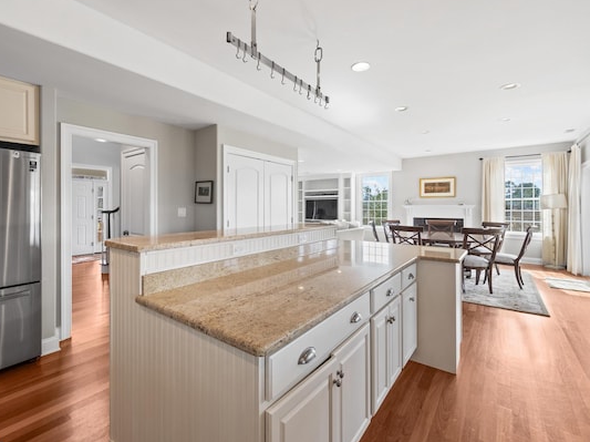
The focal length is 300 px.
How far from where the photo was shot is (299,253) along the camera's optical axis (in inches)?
93.8

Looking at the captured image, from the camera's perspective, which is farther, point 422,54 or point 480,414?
point 422,54

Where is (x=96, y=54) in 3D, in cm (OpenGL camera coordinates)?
(-134, 112, -185)

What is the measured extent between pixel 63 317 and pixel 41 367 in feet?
1.63

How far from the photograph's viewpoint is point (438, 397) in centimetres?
219

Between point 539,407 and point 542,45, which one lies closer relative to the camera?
point 539,407

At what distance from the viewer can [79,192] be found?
723cm

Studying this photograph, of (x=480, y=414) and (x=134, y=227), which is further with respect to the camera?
(x=134, y=227)

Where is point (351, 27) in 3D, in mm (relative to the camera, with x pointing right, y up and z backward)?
(399, 1405, -2138)

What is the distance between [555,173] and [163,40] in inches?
293

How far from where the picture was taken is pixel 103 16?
1.85m

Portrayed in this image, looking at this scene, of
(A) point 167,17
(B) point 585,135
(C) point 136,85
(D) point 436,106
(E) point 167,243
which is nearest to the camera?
(E) point 167,243

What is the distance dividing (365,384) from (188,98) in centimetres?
256

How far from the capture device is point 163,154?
352cm

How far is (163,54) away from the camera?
7.32 ft

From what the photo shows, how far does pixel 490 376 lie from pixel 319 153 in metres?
4.09

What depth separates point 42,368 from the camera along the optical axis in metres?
2.31

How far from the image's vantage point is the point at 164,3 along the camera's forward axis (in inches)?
70.1

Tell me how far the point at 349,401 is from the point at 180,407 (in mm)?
757

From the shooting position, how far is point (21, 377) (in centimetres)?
218

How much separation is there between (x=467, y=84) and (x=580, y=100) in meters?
1.71

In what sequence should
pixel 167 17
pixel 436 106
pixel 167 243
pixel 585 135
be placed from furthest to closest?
pixel 585 135, pixel 436 106, pixel 167 17, pixel 167 243

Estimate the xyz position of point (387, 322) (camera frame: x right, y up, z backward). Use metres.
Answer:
(0.55, -0.61, -1.92)
